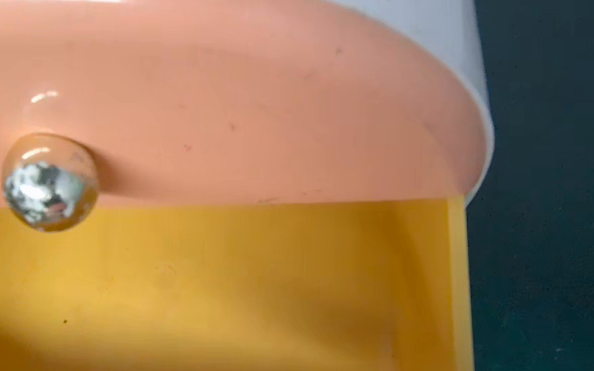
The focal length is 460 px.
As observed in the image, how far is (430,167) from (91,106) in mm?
72

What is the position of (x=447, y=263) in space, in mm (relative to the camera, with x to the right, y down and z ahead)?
(50, 27, 173)

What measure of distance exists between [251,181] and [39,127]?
46 mm

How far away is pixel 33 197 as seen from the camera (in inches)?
3.19

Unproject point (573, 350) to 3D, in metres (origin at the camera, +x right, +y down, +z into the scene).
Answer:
(0.160, 0.095, 0.307)

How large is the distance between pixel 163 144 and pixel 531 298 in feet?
0.954

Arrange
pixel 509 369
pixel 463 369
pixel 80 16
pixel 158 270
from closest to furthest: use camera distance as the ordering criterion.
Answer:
pixel 80 16 < pixel 463 369 < pixel 158 270 < pixel 509 369

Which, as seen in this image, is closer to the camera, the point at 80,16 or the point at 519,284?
the point at 80,16

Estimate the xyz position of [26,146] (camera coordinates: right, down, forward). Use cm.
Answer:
(-5.3, -0.8, 8.3)

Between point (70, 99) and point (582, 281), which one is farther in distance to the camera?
point (582, 281)

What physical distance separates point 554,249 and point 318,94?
29.3 centimetres

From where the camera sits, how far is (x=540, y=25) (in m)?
0.390

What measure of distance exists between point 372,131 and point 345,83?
0.015 m

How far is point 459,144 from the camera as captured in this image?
10.5 cm

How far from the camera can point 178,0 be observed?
70 mm

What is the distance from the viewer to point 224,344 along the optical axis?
0.237m

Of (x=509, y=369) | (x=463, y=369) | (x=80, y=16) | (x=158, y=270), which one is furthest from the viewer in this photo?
(x=509, y=369)

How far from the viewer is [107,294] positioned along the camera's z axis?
0.737 ft

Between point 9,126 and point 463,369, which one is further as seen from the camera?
point 463,369

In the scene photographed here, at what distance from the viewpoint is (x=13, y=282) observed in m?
0.229

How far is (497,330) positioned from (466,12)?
250mm

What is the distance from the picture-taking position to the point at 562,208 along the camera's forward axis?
1.114 feet

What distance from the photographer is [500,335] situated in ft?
1.009
